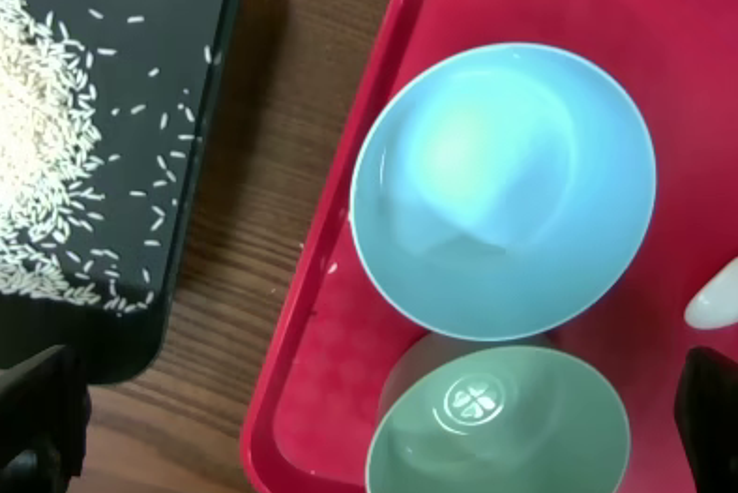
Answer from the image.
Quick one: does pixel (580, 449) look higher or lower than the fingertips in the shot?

Lower

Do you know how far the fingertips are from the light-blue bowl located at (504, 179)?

19 cm

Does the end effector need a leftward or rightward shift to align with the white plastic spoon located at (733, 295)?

Right

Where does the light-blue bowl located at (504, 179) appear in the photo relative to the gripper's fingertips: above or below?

Above

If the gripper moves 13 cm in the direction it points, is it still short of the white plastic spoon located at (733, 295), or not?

Yes

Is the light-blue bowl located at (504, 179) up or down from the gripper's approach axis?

Down

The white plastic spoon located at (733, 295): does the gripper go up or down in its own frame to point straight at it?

Down

